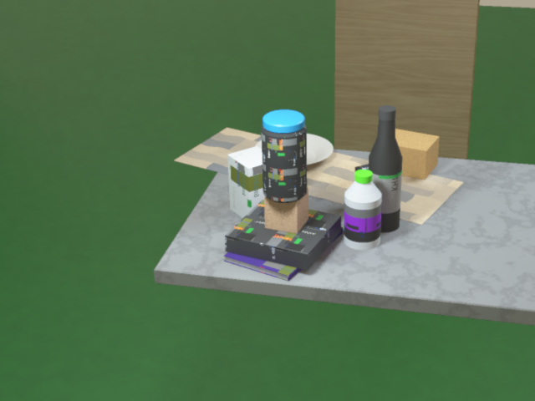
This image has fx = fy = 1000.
estimated 3D distance, the box located at (x=286, y=215) to the surface at (x=347, y=244)	0.13 m.
real distance the bottle located at (x=387, y=169) to the surface at (x=247, y=15)	4.56 m.
distance camera to the bottle located at (x=387, y=169)	1.75 m.
greater camera distance (the surface at (x=321, y=229), the surface at (x=247, y=15))	The surface at (x=247, y=15).
measured distance the surface at (x=384, y=122) to the surface at (x=321, y=229)	0.22 m.
camera range to the box located at (x=286, y=215)	1.71 m.
